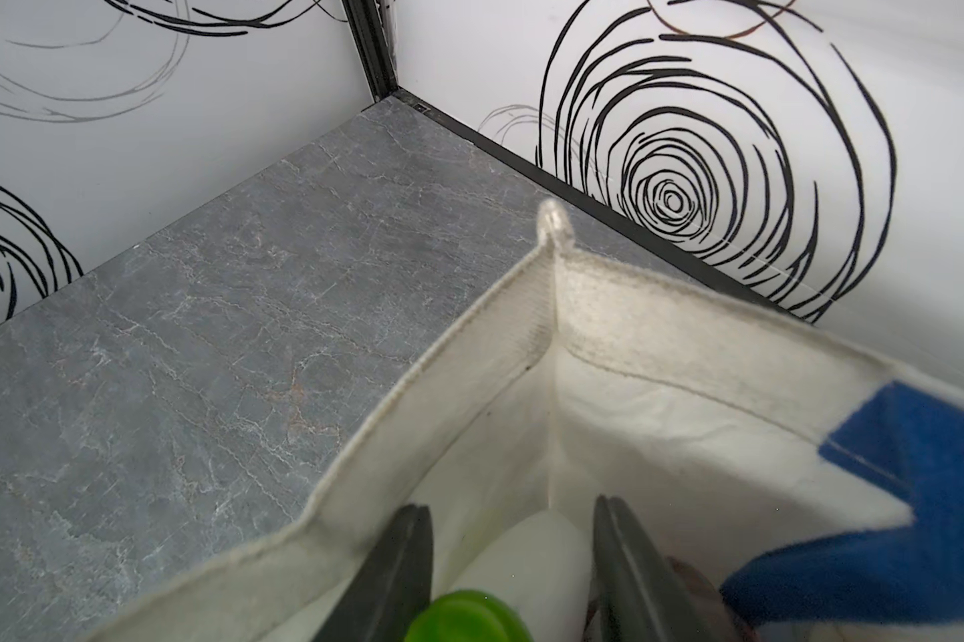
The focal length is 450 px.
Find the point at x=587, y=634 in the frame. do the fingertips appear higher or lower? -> Higher
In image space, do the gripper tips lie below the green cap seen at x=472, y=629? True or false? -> False
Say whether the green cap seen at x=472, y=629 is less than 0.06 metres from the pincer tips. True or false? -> True
